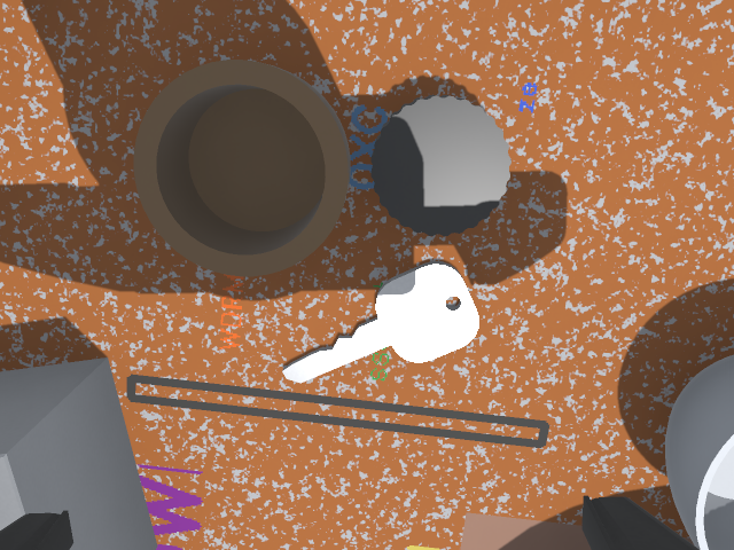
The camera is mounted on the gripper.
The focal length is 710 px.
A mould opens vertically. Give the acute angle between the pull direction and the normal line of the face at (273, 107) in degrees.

approximately 0 degrees

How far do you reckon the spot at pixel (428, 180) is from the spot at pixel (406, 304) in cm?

approximately 3.7 cm

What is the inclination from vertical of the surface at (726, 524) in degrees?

approximately 18 degrees

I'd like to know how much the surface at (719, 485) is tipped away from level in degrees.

approximately 0 degrees

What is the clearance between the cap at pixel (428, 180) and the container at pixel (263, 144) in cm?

approximately 0.5 cm

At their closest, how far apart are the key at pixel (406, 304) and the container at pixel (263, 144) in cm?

approximately 2.2 cm

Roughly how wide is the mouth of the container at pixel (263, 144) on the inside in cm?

approximately 3.7 cm

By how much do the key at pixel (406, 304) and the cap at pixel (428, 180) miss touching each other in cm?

approximately 1.0 cm

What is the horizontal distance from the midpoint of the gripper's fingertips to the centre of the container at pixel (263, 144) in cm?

approximately 5.4 cm

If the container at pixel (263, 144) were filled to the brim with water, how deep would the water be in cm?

approximately 2.1 cm

